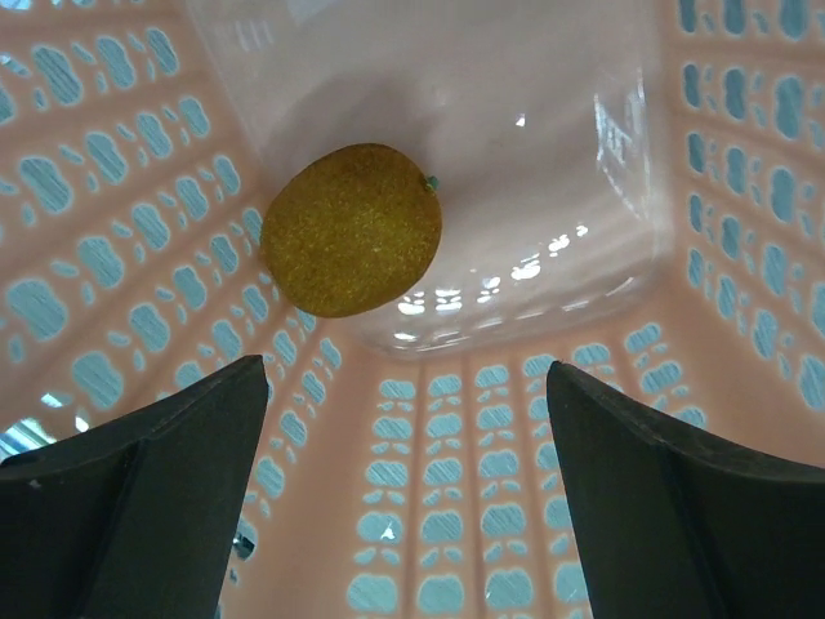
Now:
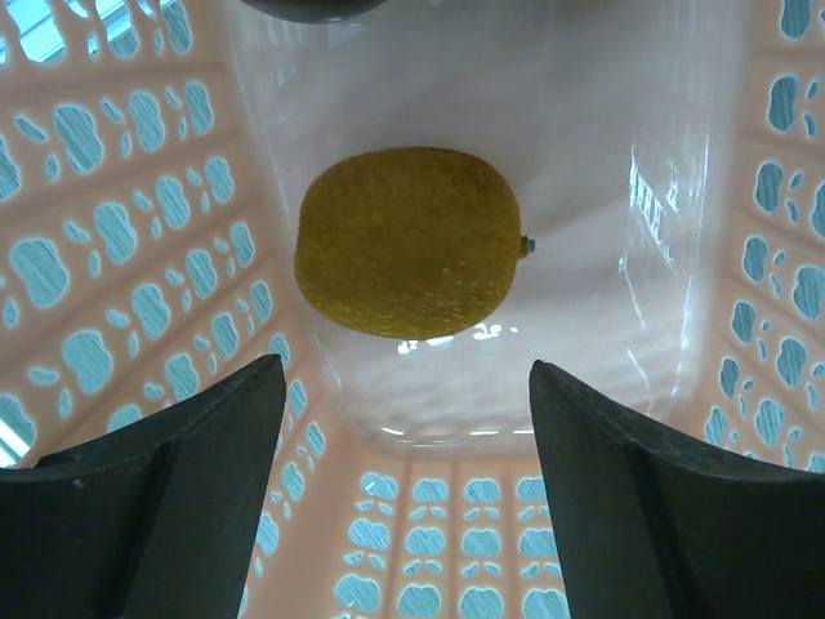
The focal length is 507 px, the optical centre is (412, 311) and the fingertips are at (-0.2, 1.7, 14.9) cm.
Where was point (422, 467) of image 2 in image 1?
[435, 367]
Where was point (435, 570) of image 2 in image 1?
[455, 446]
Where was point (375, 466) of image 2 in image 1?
[392, 374]
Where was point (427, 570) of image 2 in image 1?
[448, 446]
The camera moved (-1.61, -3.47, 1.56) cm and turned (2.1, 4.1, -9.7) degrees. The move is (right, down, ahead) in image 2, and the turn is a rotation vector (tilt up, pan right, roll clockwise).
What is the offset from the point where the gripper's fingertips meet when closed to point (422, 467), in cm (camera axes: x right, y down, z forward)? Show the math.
Match in image 1: (435, 367)
Lens distortion: small
Corrected for the turn = (435, 367) rotated by (-2.1, -4.1, 9.7) degrees = (388, 386)
Parallax in y = 386 - 467 = -81 px
Pixels from centre = 386 - 311 = 75 px
Depth = (focal length · move down - pixels from centre · move ahead) / parallax = (507 · (-3.47) - 75 · 1.56) / (-81) = (-1759.29 - 117) / (-81) = -1876.29 / (-81) = 23.2 cm
Right of the camera = (x - centre x) · depth / focal length = (422 - 412) · 23.2 / 507 = 0.5 cm
Down from the camera = (y - centre y) · depth / focal length = (467 - 311) · 23.2 / 507 = 7.1 cm
Offset = (right, down, depth) - fingertips = (0.5, 7.1, 23.2) - (-0.2, 1.7, 14.9) = (0.7, 5.4, 8.3) cm
Between the fingers? no
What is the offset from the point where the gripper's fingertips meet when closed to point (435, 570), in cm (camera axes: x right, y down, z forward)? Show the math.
Match in image 1: (455, 446)
Lens distortion: small
Corrected for the turn = (455, 446) rotated by (-2.1, -4.1, 9.7) degrees = (394, 468)
Parallax in y = 468 - 570 = -102 px
Pixels from centre = 468 - 311 = 157 px
Depth = (focal length · move down - pixels from centre · move ahead) / parallax = (507 · (-3.47) - 157 · 1.56) / (-102) = (-1759.29 - 244.92) / (-102) = -2004.21 / (-102) = 19.6 cm
Right of the camera = (x - centre x) · depth / focal length = (435 - 412) · 19.6 / 507 = 0.9 cm
Down from the camera = (y - centre y) · depth / focal length = (570 - 311) · 19.6 / 507 = 10.0 cm
Offset = (right, down, depth) - fingertips = (0.9, 10.0, 19.6) - (-0.2, 1.7, 14.9) = (1.1, 8.3, 4.7) cm
Between the fingers? no
